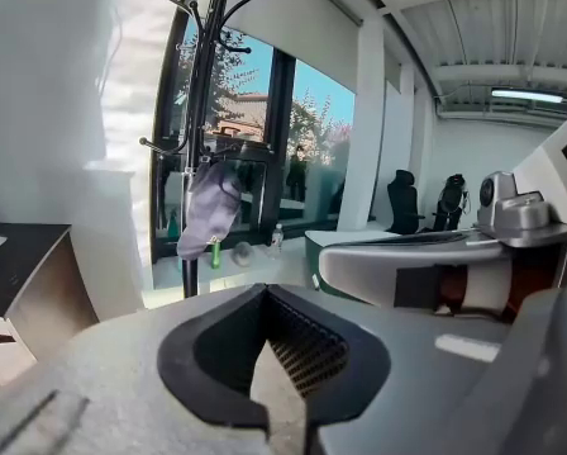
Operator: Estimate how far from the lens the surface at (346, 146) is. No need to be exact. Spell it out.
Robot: Sixty-five inches.
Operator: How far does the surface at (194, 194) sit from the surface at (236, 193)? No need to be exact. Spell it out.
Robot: Four inches.
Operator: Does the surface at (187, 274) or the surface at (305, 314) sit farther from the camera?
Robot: The surface at (187, 274).
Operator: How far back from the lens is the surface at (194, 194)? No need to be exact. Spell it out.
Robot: Fifteen inches.
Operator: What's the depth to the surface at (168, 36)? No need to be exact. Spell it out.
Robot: Sixteen inches.
